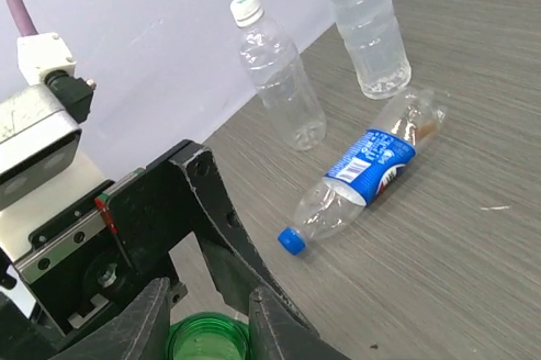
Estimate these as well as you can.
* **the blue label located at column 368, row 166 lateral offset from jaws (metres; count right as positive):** +0.164
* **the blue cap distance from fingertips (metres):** 0.344
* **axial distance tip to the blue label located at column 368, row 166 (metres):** 0.280
